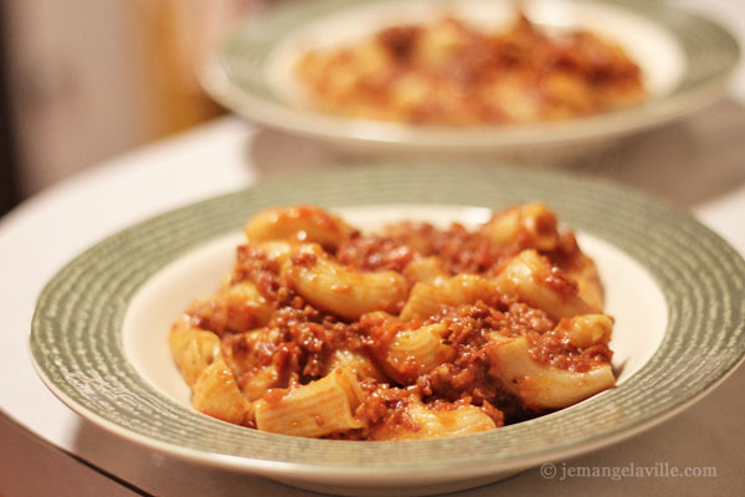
Is the separation between the tube-shaped pasta @ [543, 377] and the camera under 10 inches? (Y/N)
N.
How far are the tube-shaped pasta @ [543, 377] and the surface at [471, 392] from each other (inches)? No need to be exact. Write numbers in words.
One inch.
30 inches — is the surface at [410, 410] closer than that to the camera? (Y/N)
Y.
Depth to the surface at [97, 373], please. Use inches. No need to be exact. Write numbers in words.
Nineteen inches.
